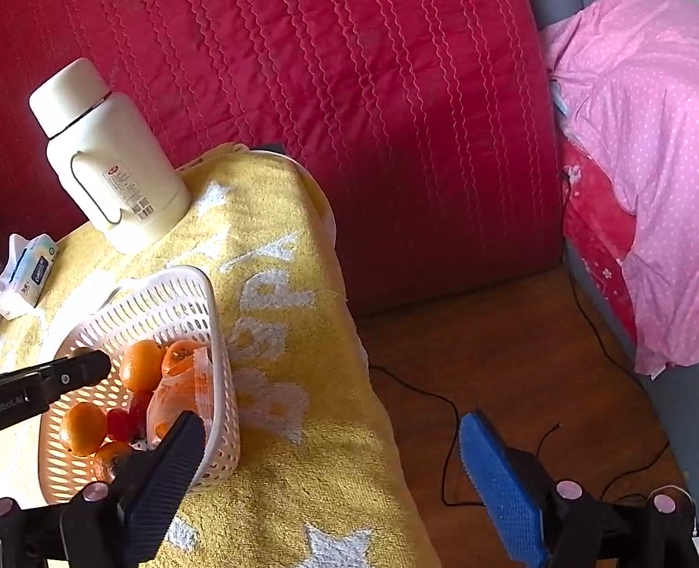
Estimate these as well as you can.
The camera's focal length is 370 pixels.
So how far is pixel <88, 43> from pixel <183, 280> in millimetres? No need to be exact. 873
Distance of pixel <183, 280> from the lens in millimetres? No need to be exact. 239
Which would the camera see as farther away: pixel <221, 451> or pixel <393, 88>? pixel <393, 88>
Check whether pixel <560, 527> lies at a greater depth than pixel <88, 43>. No
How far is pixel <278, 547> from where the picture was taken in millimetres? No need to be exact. 175
